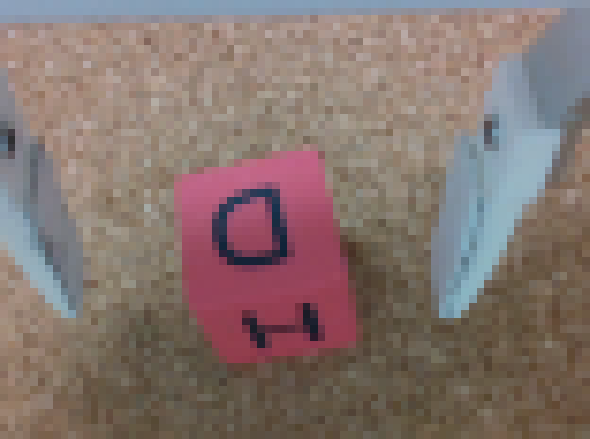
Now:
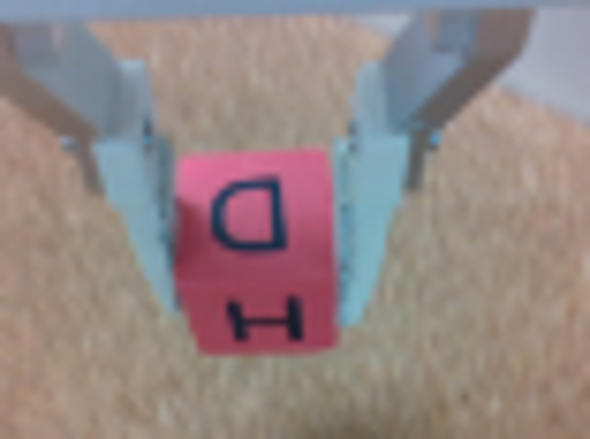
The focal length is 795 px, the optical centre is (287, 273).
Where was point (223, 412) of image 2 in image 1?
hidden
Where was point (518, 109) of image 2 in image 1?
out of view
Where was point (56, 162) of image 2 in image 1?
out of view
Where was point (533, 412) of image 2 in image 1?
out of view
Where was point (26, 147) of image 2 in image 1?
out of view
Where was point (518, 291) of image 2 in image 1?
out of view
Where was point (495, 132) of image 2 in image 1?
out of view
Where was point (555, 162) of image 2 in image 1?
out of view
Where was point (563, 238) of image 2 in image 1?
out of view
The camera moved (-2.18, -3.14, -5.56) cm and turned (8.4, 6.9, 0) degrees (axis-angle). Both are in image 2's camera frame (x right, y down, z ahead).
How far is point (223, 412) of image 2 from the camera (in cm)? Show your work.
Same point in image 1: hidden, so can't triangulate
Depth by eye ~ 26.5 cm
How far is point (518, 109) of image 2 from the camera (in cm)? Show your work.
Same point in image 1: out of view, so can't triangulate
Depth by eye ~ 33.5 cm
